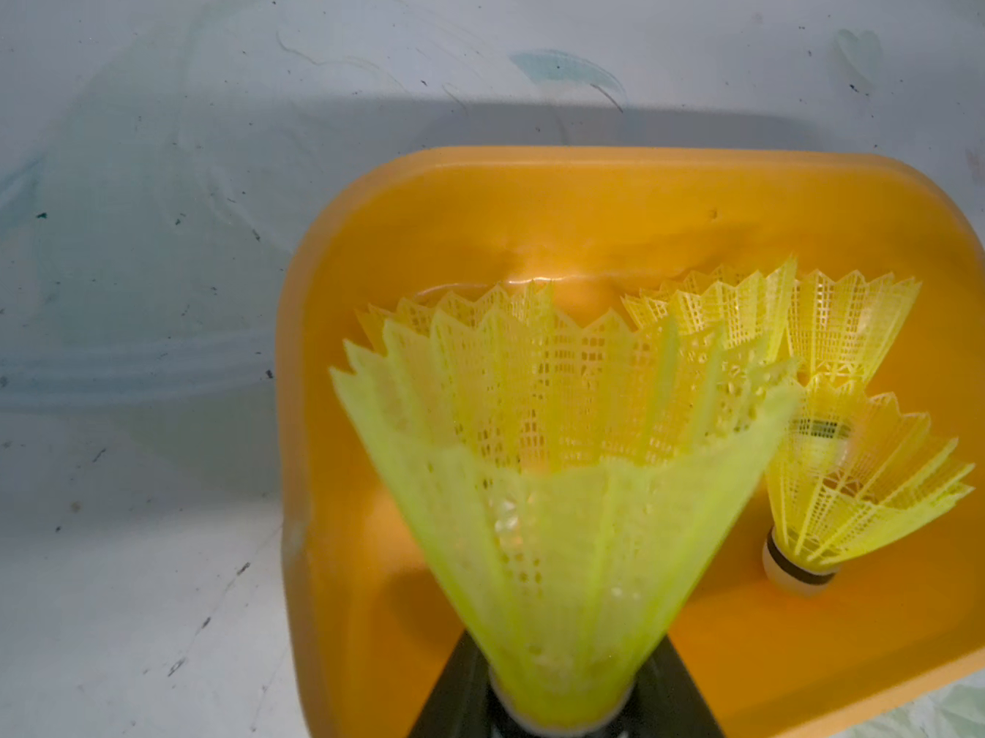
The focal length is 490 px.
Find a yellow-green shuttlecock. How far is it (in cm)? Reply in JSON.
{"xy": [866, 477], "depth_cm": 18.6}
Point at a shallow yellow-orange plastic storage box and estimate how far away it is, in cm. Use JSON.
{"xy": [602, 219], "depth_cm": 17.2}
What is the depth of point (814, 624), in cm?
18.3
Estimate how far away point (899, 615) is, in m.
0.184
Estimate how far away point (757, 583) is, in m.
0.206
